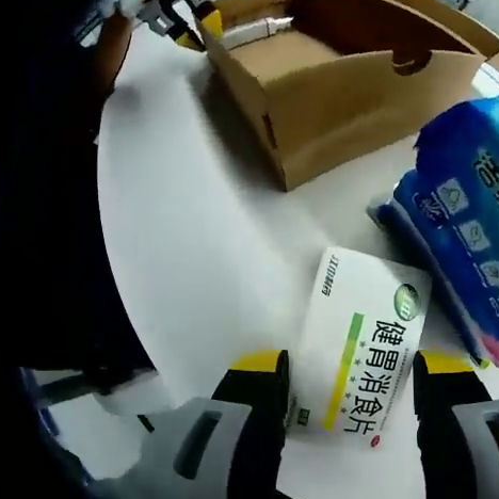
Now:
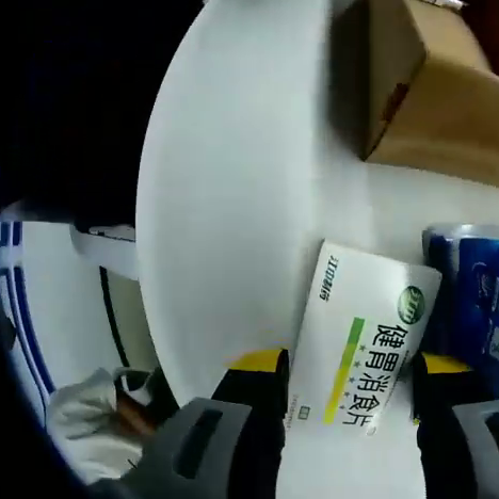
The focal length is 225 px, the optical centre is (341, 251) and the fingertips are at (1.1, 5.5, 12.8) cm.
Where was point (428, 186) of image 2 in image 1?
[349, 175]
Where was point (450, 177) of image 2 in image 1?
[366, 155]
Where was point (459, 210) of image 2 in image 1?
[388, 176]
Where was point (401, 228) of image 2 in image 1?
[351, 224]
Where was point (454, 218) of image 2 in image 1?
[387, 184]
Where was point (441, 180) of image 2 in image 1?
[361, 162]
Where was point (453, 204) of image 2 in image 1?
[378, 174]
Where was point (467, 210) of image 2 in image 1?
[395, 171]
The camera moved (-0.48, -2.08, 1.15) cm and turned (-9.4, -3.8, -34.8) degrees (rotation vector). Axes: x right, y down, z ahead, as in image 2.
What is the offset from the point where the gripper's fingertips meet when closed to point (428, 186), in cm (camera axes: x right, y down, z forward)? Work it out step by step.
Match in image 1: (349, 175)
Lens distortion: too large to triangulate
Estimated depth ≈ 13.3 cm
Right of the camera ≈ 5.6 cm
Down from the camera ≈ -4.3 cm
Offset = (right, down, depth) - fingertips = (5.6, -4.3, 13.3) - (1.1, 5.5, 12.8) = (4.5, -9.8, 0.5) cm
Would closing now pinch that exact spot? no
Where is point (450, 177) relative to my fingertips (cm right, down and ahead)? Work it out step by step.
Match in image 1: (366, 155)
Lens distortion: too large to triangulate
Estimated depth ≈ 13.4 cm
Right of the camera ≈ 7.4 cm
Down from the camera ≈ -5.1 cm
Offset = (right, down, depth) - fingertips = (7.4, -5.1, 13.4) - (1.1, 5.5, 12.8) = (6.3, -10.6, 0.6) cm
Would closing now pinch that exact spot? no
